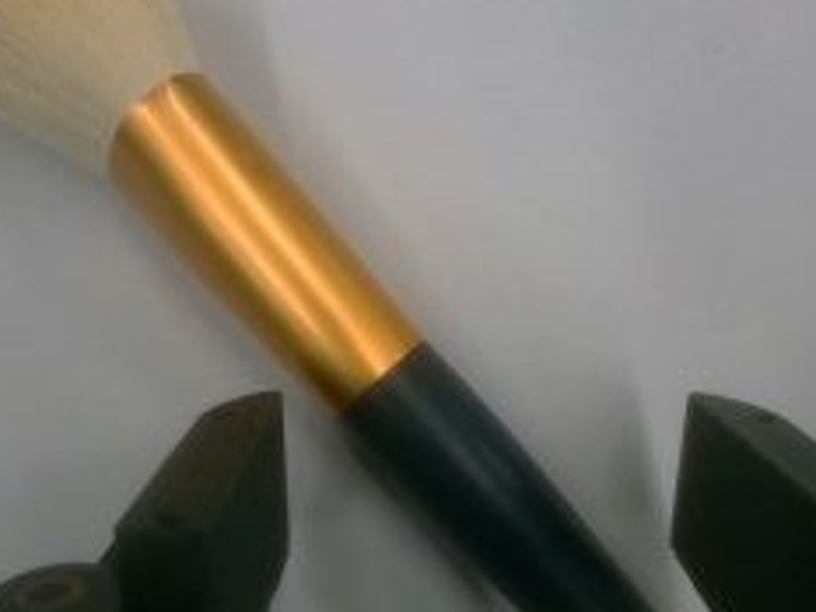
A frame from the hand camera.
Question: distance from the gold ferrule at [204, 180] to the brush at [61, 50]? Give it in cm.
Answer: 2.3 centimetres

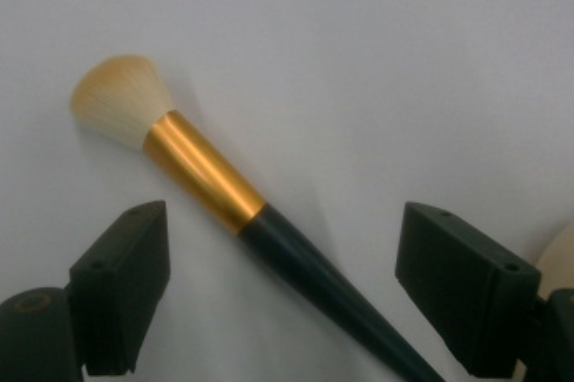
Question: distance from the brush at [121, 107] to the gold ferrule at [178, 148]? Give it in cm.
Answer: 2.3 centimetres

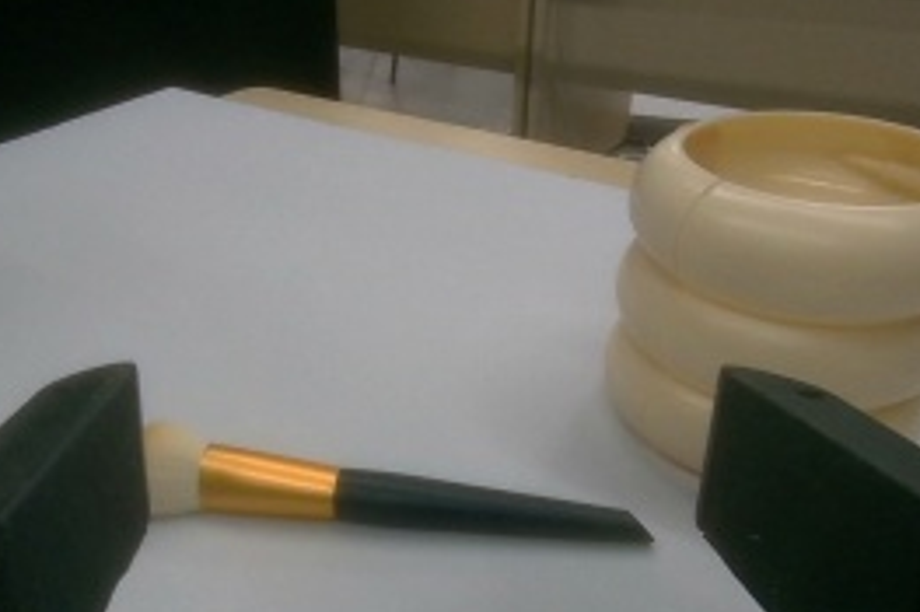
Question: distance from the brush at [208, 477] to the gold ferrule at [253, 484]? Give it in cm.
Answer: 1.6 centimetres

